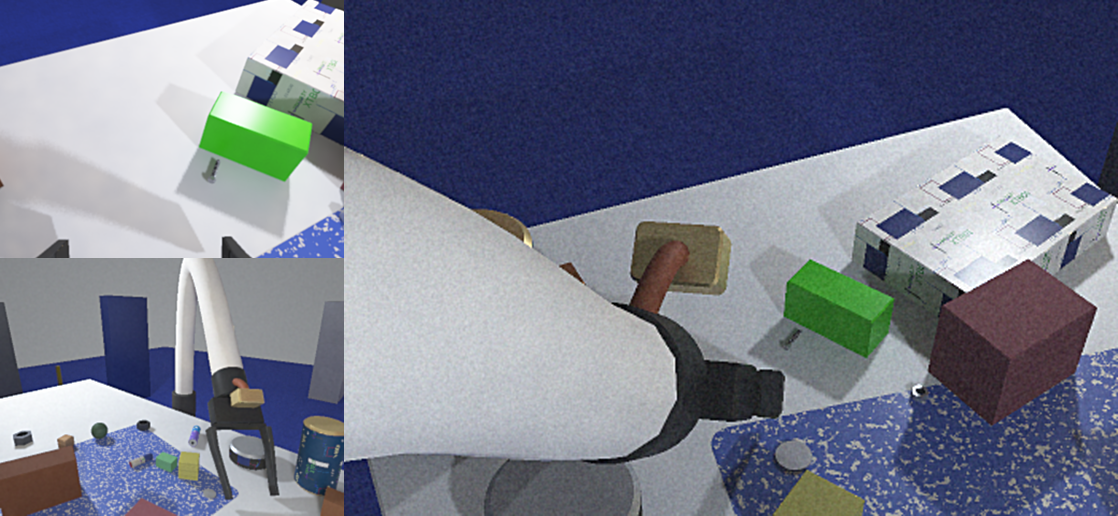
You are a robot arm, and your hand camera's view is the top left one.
[INFO] the bolt at pixel x=213, y=173 depth (from camera): 18.4 centimetres
[INFO] camera depth of the point at x=23, y=45: 136.0 centimetres
[INFO] range the block at pixel x=255, y=136 to the box at pixel x=326, y=71: 10.5 centimetres
